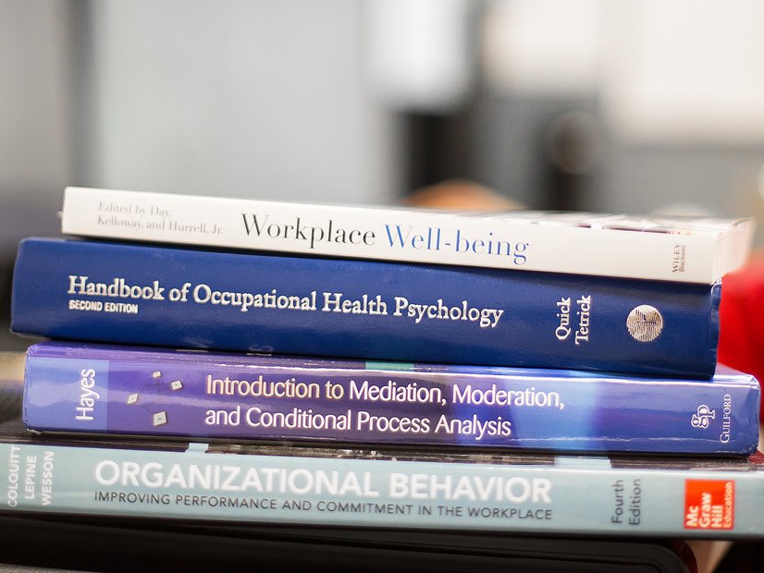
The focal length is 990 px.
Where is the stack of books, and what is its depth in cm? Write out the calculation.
Location: (377, 373)
Edge pixels: (31, 354), (757, 387)
Span in the image = √((757 - 31)² + (387 - 354)²) = 727 px
Actual span ≈ 25.1 cm
Depth = focal length · actual span / span in the image = 990 · 25.1 / 727 = 34.2 cm
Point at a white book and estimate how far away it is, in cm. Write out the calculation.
Location: (425, 236)
Edge pixels: (67, 214), (744, 251)
Span in the image = √((744 - 67)² + (251 - 214)²) = 678 px
Actual span ≈ 23.6 cm
Depth = focal length · actual span / span in the image = 990 · 23.6 / 678 = 34.5 cm
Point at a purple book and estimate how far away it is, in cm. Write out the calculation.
Location: (380, 400)
Edge pixels: (29, 384), (754, 416)
Span in the image = √((754 - 29)² + (416 - 384)²) = 726 px
Actual span ≈ 24.9 cm
Depth = focal length · actual span / span in the image = 990 · 24.9 / 726 = 34.0 cm
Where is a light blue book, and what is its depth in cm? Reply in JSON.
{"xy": [376, 490], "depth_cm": 33.2}
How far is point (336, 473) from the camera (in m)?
0.33
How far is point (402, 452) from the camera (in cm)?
34.3
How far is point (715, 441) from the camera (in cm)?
34.2
